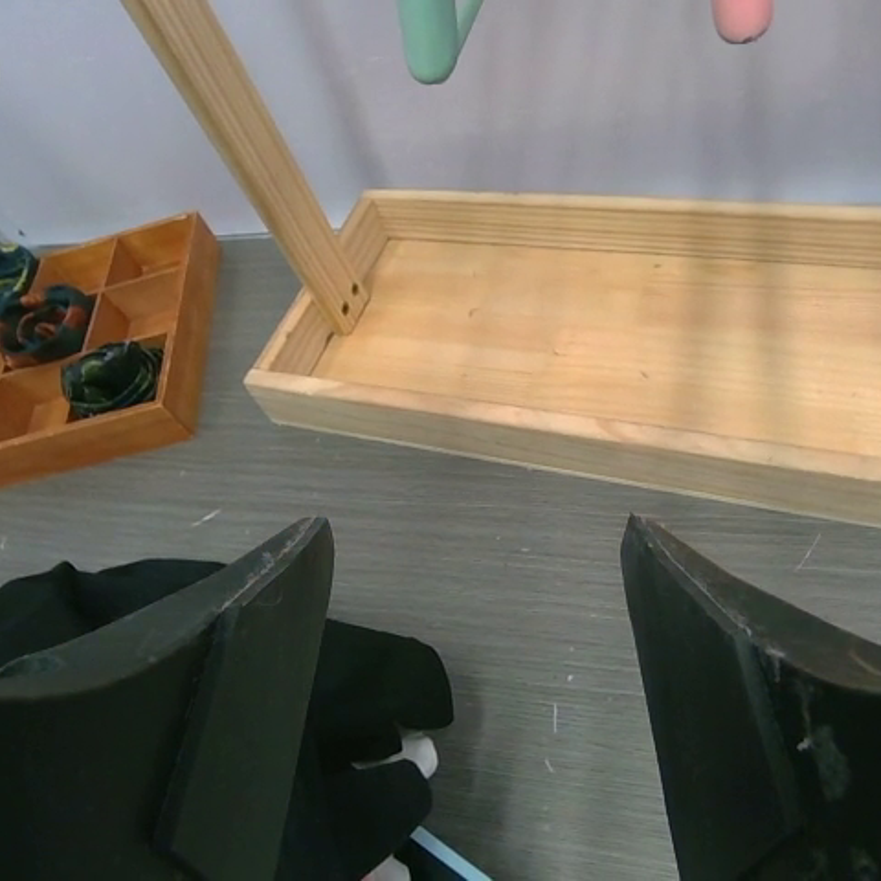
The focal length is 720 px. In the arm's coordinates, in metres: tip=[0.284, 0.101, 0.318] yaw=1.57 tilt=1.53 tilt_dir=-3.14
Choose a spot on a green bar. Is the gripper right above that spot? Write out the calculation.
Green bar: pixel (435, 28)
Going straight down, the gripper lands at: (607, 819)
Offset right in the image: about 0.007 m (as if seen from straight overhead; perspective puts the point's pixel left of the landing spot)
Offset up in the image: about 0.084 m
Image right, in the arm's axes = (cos(yaw), sin(yaw)) = (cos(1.57), sin(1.57)) = (0.001, 1.000)
Image up, in the arm's axes = (-sin(yaw), cos(yaw)) = (-1.000, 0.001)
Move = offset right * image right + offset up * image up = 0.007 * (0.001, 1.000) + 0.084 * (-1.000, 0.001) = (-0.084, 0.007) m
New position = tip + move = (0.284, 0.101) + (-0.084, 0.007) = (0.200, 0.108) m
Distance to move = sqrt((-0.084)^2 + 0.007^2) = 0.084 m
Lined up (within 0.02 m)? 0.084 >= 0.02, so no
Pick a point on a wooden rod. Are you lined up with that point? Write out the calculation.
Wooden rod: pixel (184, 32)
Going straight down, the gripper lands at: (607, 819)
Offset right in the image: about -0.179 m
Offset up in the image: about 0.372 m
Image right, in the arm's axes = (cos(yaw), sin(yaw)) = (cos(1.57), sin(1.57)) = (0.001, 1.000)
Image up, in the arm's axes = (-sin(yaw), cos(yaw)) = (-1.000, 0.001)
Move = offset right * image right + offset up * image up = -0.179 * (0.001, 1.000) + 0.372 * (-1.000, 0.001) = (-0.372, -0.179) m
New position = tip + move = (0.284, 0.101) + (-0.372, -0.179) = (-0.088, -0.078) m
Distance to move = sqrt((-0.372)^2 + (-0.179)^2) = 0.413 m
Lined up (within 0.02 m)? 0.413 >= 0.02, so no
